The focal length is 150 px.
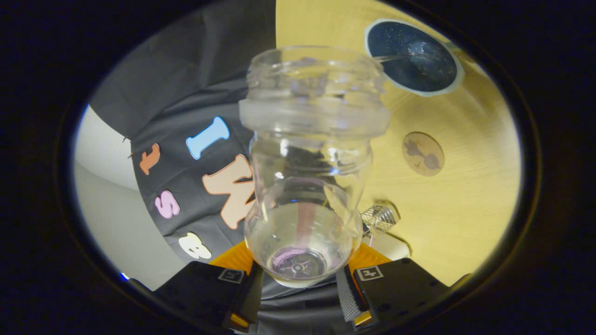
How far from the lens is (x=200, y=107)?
2.443 ft

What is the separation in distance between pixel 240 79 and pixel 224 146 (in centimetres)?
52.4

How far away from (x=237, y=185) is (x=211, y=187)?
0.172m

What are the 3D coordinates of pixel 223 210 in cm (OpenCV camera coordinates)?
(-43.4, 23.5, 74.6)

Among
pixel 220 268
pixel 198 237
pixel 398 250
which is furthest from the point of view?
pixel 198 237

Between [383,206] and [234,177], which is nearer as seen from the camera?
[383,206]

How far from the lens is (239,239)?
2.450 ft

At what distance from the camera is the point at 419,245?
34.8cm

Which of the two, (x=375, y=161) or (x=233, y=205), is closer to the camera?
(x=375, y=161)

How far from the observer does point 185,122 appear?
0.741 metres

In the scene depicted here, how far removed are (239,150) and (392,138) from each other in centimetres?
71.4

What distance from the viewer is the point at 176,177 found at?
74.4 centimetres

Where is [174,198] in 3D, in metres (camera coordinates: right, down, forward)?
(-0.840, 0.193, 0.737)

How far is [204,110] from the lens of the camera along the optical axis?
2.446 ft

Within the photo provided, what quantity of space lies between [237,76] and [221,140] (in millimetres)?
523

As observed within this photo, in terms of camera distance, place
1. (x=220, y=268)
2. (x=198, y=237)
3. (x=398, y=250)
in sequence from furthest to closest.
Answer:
(x=198, y=237)
(x=398, y=250)
(x=220, y=268)

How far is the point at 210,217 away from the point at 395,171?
925 mm

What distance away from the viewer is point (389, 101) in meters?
0.225

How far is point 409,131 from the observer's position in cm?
22.9

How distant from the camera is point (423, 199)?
0.936ft

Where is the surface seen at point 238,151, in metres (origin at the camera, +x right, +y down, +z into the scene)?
(-0.337, -0.133, 0.761)

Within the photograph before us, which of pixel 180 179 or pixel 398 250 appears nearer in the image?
pixel 398 250

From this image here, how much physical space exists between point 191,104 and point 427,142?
121.5cm
